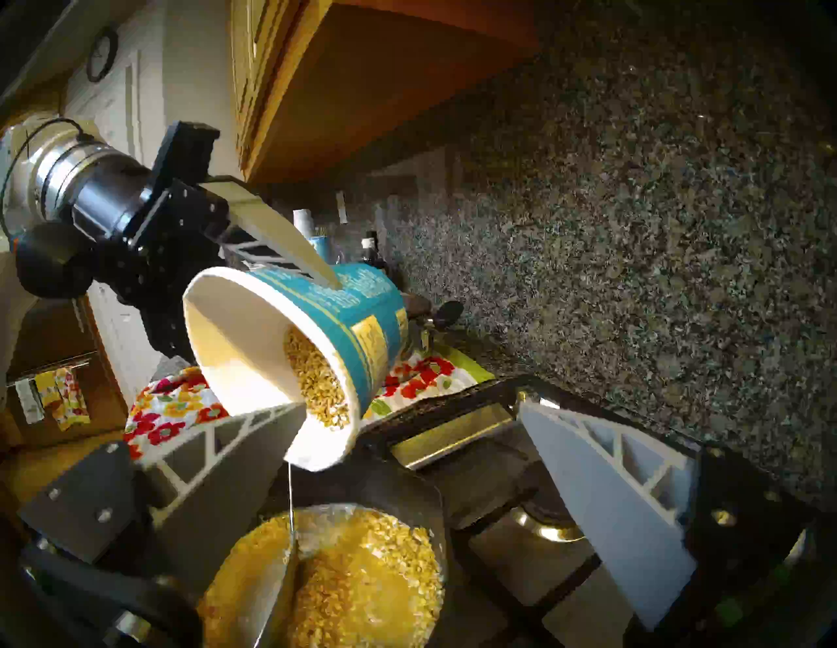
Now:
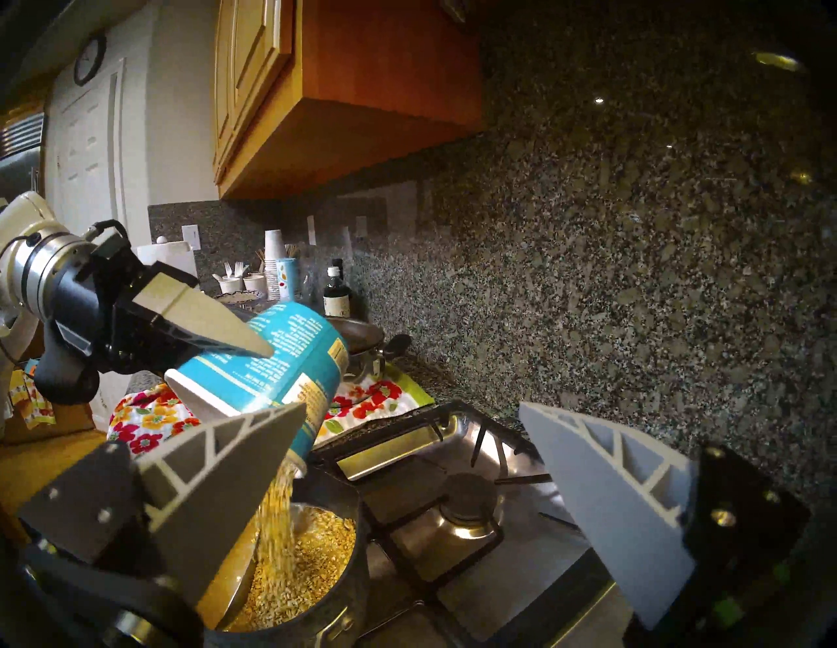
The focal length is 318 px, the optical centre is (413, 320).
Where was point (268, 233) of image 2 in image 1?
[297, 212]
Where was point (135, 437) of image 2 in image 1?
[155, 426]
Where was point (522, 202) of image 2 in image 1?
[598, 125]
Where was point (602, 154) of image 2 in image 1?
[688, 64]
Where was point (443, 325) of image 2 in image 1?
[498, 289]
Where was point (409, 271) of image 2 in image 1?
[455, 232]
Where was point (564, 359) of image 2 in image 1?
[663, 314]
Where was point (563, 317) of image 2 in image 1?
[661, 260]
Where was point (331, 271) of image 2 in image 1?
[366, 242]
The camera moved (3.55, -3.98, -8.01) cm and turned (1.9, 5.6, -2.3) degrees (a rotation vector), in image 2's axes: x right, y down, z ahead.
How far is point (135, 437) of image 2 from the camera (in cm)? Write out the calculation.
Match in image 1: (155, 426)
Lens distortion: too large to triangulate
Depth by eye ≈ 45.8 cm
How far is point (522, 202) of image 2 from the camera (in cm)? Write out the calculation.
Match in image 1: (598, 125)
Lens distortion: too large to triangulate
Depth by eye ≈ 43.6 cm
